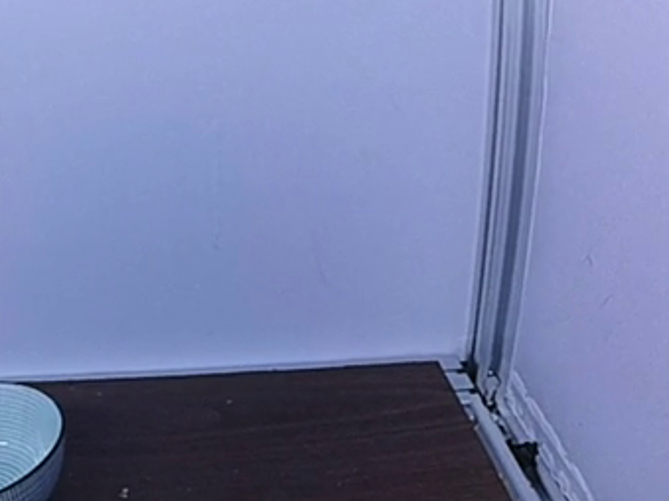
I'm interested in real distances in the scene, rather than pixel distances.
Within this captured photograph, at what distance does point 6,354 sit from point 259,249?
0.215 m

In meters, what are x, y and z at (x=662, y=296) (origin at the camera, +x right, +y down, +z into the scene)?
(0.170, 0.020, 0.319)

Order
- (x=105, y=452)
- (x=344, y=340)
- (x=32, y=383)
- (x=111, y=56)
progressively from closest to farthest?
(x=105, y=452) < (x=111, y=56) < (x=32, y=383) < (x=344, y=340)

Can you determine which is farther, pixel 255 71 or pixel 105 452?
pixel 255 71

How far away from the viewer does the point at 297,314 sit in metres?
0.504

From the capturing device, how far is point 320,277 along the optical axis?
1.629 feet

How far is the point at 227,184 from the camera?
18.29 inches

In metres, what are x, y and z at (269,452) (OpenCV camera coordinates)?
(-0.039, 0.123, 0.393)

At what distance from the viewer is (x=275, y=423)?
42.2 cm

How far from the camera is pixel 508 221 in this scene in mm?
485

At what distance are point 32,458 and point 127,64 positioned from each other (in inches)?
10.30

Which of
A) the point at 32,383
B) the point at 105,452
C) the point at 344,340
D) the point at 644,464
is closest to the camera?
the point at 644,464

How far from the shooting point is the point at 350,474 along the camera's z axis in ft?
1.230

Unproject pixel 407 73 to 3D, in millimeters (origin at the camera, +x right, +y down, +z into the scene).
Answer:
(52, -125, 461)

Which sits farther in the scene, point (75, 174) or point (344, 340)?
point (344, 340)

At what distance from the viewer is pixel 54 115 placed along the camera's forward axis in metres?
0.429

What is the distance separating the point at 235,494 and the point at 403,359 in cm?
21.3

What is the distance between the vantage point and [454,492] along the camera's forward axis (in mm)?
359

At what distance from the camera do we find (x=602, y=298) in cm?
38.2

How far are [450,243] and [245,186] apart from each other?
0.160 m

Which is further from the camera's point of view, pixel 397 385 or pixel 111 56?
pixel 397 385

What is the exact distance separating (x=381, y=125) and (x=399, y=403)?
0.194 metres

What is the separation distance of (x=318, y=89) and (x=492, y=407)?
265mm
